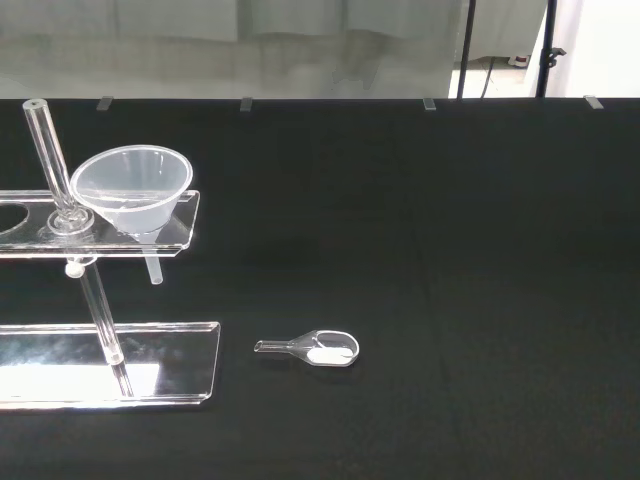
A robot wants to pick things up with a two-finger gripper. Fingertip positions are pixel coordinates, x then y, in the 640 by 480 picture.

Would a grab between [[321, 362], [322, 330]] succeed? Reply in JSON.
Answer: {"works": true}

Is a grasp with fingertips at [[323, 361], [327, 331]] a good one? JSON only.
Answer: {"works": true}

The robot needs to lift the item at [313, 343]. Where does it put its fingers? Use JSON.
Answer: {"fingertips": [[321, 367], [327, 325]]}

